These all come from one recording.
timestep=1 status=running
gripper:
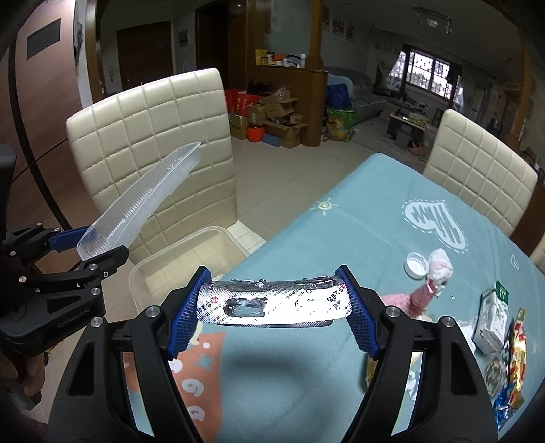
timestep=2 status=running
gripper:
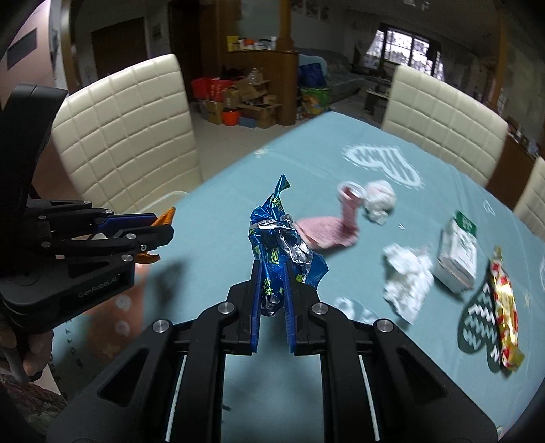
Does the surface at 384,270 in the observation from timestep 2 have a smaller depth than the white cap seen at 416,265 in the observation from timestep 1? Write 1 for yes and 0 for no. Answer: 1
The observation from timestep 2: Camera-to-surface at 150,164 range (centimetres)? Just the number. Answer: 51.6
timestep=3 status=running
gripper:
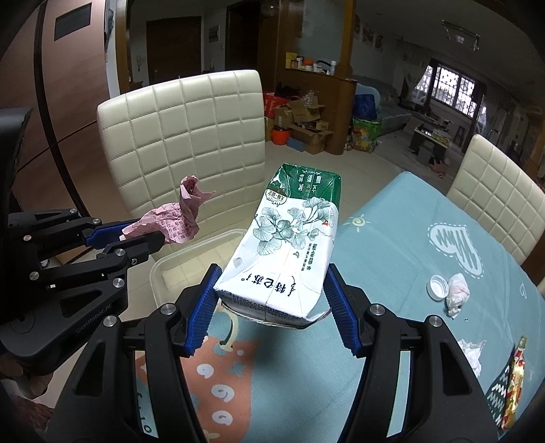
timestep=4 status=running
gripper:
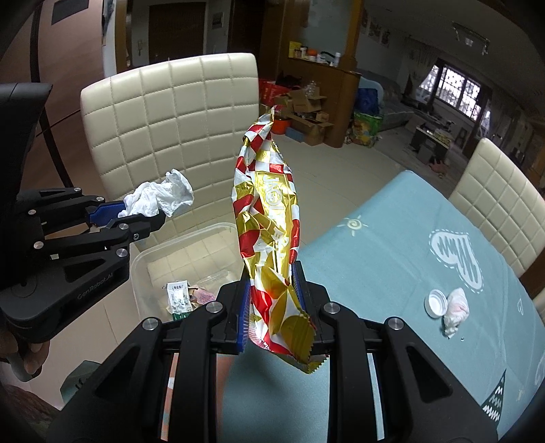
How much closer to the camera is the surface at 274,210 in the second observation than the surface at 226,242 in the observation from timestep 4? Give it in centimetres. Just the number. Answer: 34.8
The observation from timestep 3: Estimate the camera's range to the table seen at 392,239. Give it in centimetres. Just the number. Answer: 30.6
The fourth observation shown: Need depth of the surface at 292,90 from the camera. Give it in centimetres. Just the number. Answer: 184.4
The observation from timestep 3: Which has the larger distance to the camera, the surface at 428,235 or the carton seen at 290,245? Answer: surface at 428,235
